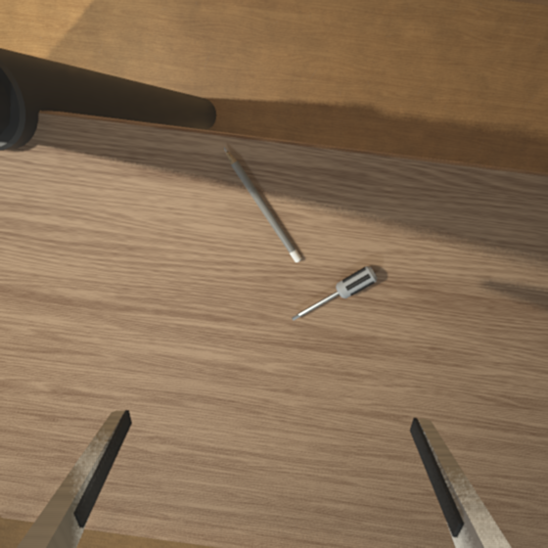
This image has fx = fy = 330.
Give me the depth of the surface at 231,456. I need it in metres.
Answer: Maybe 0.506 m.
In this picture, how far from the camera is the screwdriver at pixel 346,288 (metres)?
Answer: The depth is 0.352 m.
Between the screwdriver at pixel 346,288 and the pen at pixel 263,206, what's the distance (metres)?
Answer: Approximately 0.122 m.
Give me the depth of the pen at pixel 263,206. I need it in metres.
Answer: It's roughly 0.334 m from the lens.
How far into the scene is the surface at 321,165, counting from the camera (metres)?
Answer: That's 0.321 m.
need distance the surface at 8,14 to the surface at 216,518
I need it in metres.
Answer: Estimated: 1.375 m.
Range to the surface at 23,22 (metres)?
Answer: About 0.942 m.
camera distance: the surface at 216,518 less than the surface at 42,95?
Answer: No.
